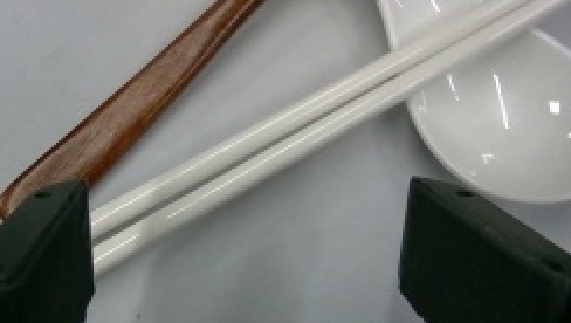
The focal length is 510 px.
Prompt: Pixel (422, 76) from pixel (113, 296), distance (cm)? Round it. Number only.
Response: 10

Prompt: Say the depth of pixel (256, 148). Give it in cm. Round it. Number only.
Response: 14

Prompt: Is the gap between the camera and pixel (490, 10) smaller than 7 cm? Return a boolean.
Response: false

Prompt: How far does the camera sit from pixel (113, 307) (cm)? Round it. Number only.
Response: 13

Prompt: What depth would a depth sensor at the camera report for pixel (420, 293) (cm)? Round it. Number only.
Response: 10

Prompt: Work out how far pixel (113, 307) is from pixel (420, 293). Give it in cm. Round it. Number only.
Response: 8

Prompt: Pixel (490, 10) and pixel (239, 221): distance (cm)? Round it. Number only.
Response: 8

